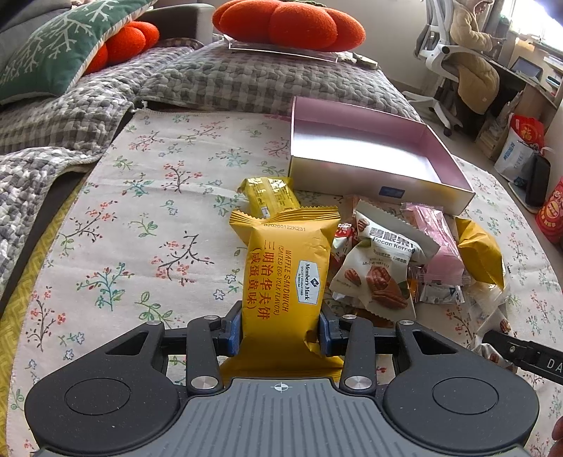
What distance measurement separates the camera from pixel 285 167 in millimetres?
326

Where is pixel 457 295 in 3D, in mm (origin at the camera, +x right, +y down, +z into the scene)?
(167, 50, 204)

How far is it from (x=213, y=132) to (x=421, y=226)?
12.03 inches

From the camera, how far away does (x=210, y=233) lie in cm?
24.2

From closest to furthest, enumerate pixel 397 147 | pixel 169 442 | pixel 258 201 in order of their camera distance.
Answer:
1. pixel 169 442
2. pixel 258 201
3. pixel 397 147

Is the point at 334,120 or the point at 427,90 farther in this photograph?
the point at 427,90

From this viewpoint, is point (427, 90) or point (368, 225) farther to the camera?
point (427, 90)

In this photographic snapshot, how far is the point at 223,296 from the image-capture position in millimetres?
205

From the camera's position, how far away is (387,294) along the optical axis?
177 millimetres

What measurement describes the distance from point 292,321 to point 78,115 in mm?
406

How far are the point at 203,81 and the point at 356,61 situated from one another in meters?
0.440

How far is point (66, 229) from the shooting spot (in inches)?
8.32

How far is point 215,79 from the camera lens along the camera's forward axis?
38.0cm

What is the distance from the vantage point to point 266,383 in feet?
0.200

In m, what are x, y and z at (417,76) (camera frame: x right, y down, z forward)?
(1.238, -1.521, 1.805)

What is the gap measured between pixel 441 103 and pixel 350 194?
189.2 centimetres

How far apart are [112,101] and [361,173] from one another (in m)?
0.371

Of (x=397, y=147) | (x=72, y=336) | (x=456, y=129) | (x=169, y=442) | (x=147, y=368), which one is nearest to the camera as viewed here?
(x=169, y=442)

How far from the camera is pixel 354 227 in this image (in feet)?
0.682

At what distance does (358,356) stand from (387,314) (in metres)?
0.130

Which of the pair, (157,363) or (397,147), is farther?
(397,147)

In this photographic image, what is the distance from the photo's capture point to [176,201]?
0.261 m

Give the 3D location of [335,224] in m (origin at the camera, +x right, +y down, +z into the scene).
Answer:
(0.032, -0.011, 0.155)
